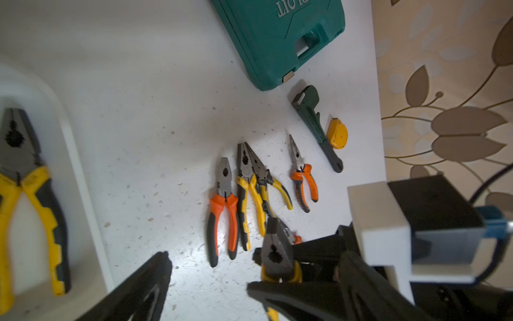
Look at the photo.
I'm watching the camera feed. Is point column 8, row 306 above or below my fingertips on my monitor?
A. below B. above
A
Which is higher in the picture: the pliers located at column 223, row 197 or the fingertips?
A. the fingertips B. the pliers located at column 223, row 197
B
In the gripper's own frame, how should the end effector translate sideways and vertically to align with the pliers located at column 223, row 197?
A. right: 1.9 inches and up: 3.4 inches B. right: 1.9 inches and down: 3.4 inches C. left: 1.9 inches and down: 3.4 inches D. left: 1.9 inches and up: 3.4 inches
C
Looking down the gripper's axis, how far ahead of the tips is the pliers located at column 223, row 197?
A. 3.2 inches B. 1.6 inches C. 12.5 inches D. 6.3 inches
D
